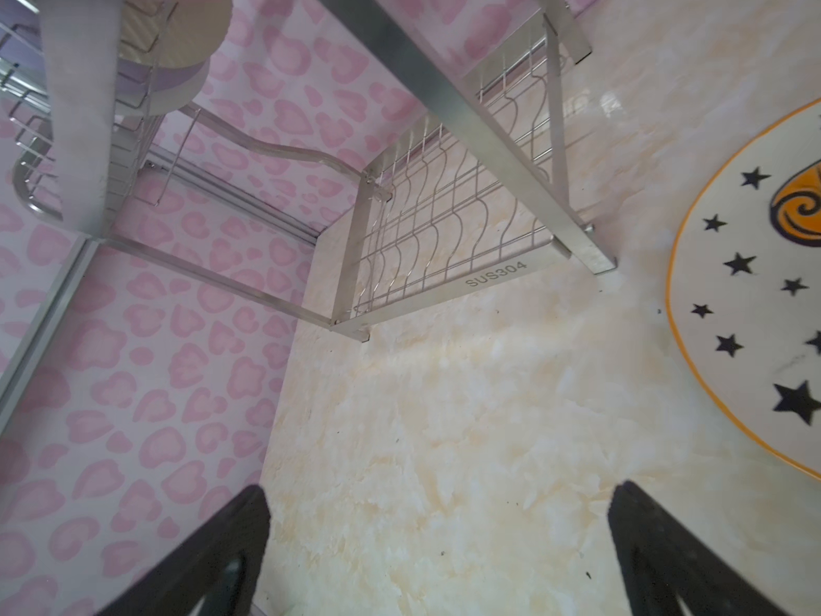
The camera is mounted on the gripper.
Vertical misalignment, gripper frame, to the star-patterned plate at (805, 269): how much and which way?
1.2 cm up
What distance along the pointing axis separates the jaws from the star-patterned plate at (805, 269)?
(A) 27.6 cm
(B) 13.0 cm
B
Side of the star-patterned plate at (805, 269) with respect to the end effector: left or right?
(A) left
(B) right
B
